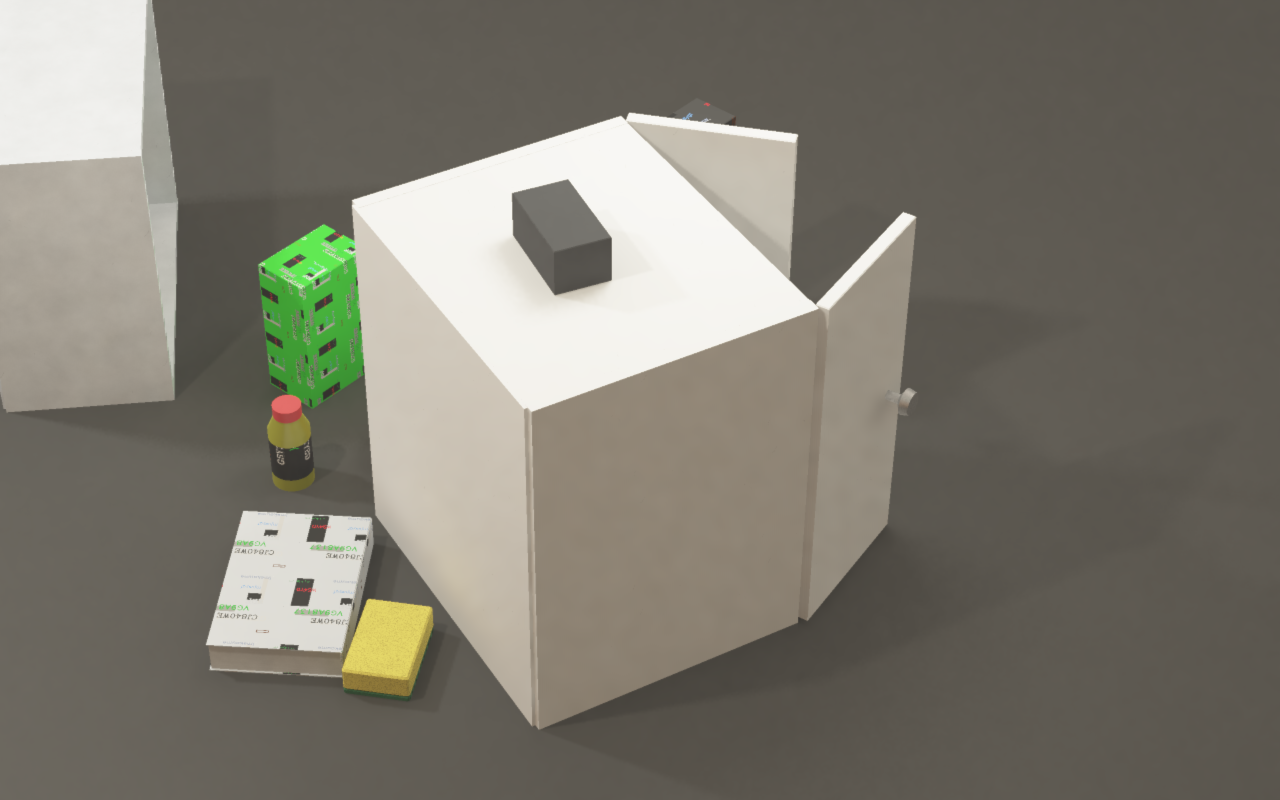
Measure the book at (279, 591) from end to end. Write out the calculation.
True size: about 14.0 cm
Edge pixels: (224, 579), (358, 609)
Size in pixels = sqrt((358 - 224)^2 + (609 - 579)^2) = 137 px
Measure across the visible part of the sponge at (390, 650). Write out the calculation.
True size: about 7.3 cm
Edge pixels: (353, 638), (422, 661)
Size in pixels = sqrt((422 - 353)^2 + (661 - 638)^2) = 73 px
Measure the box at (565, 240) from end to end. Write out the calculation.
True size: about 11.1 cm
Edge pixels: (529, 188), (595, 284)
Size in pixels = sqrt((595 - 529)^2 + (284 - 188)^2) = 116 px
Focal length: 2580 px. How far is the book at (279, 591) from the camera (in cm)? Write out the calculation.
Distance = focal length * true size / size in pixels = 2580 * 14.0 / 137 = 263.6 cm
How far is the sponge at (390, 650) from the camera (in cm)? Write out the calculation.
Distance = focal length * true size / size in pixels = 2580 * 7.3 / 73 = 258.0 cm
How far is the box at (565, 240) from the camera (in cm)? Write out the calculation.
Distance = focal length * true size / size in pixels = 2580 * 11.1 / 116 = 246.9 cm
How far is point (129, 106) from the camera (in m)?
2.675
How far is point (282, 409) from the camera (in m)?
2.643
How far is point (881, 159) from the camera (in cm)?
317.7
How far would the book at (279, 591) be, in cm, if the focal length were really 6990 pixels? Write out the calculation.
Distance = focal length * true size / size in pixels = 6990 * 14.0 / 137 = 714.3 cm
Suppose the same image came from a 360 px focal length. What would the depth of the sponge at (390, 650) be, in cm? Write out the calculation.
Distance = focal length * true size / size in pixels = 360 * 7.3 / 73 = 36.0 cm
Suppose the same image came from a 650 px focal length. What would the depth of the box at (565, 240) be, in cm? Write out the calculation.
Distance = focal length * true size / size in pixels = 650 * 11.1 / 116 = 62.2 cm
